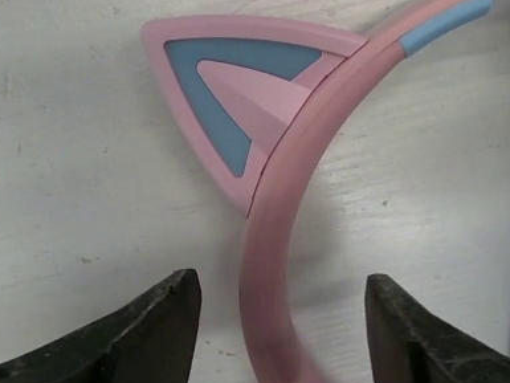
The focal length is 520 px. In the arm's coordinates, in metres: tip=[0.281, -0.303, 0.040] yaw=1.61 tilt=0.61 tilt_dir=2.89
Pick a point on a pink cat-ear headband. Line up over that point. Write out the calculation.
Pink cat-ear headband: pixel (260, 89)
Going straight down, the gripper lands at: (269, 256)
Offset right in the image: about -0.006 m
Offset up in the image: about 0.054 m
Image right, in the arm's axes = (cos(yaw), sin(yaw)) = (cos(1.61), sin(1.61)) = (-0.039, 0.999)
Image up, in the arm's axes = (-sin(yaw), cos(yaw)) = (-0.999, -0.039)
Move = offset right * image right + offset up * image up = -0.006 * (-0.039, 0.999) + 0.054 * (-0.999, -0.039) = (-0.054, -0.008) m
New position = tip + move = (0.281, -0.303) + (-0.054, -0.008) = (0.227, -0.311) m
Distance to move = sqrt((-0.054)^2 + (-0.008)^2) = 0.055 m
Lined up before moving (within 0.02 m)? 0.055 >= 0.02, so no
